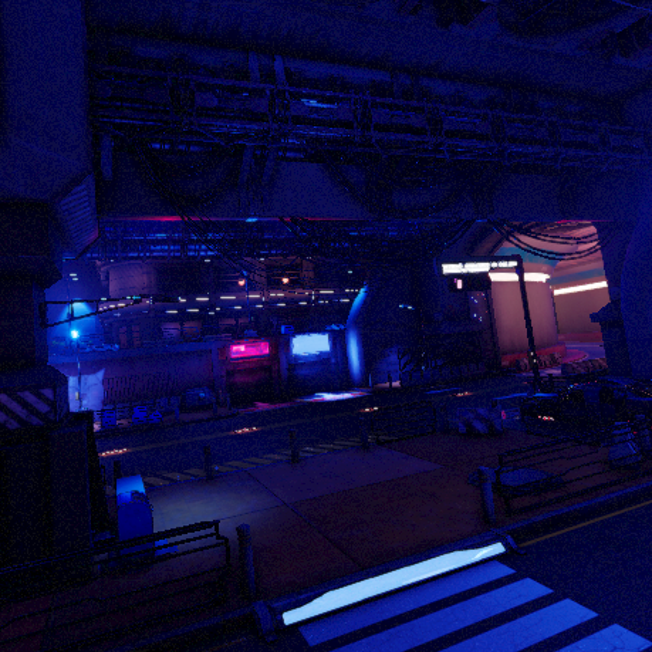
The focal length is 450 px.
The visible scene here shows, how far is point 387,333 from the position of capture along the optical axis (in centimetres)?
3857

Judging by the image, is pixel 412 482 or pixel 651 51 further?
pixel 651 51

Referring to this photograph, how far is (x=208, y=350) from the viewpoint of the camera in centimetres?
3387

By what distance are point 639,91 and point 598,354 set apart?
35410 mm

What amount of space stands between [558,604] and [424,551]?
217 centimetres

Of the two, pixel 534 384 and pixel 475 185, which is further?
pixel 534 384

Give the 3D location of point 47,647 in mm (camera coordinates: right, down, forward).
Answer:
(-4015, 4580, 6519)

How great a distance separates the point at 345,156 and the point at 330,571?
13.7m

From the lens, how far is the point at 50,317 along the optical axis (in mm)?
45663

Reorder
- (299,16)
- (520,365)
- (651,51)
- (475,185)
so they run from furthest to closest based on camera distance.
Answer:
(520,365) → (475,185) → (651,51) → (299,16)

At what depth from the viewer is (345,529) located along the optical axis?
9925 millimetres

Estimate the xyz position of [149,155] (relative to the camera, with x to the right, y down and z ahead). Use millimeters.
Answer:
(-5343, -5164, 12961)

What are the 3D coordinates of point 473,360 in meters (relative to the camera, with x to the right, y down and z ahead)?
(11.60, 2.57, 37.87)

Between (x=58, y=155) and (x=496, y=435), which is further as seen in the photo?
(x=496, y=435)

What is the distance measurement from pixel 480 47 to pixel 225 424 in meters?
21.2

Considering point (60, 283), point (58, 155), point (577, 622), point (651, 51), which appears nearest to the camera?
point (577, 622)

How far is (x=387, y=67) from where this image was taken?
1474cm

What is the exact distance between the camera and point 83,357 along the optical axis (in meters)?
29.8

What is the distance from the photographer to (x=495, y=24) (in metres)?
11.5

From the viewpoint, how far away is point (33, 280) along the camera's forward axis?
939cm

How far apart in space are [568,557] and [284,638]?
5.14 meters

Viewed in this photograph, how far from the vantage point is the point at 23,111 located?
7809 mm

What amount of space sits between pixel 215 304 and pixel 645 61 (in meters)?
32.2
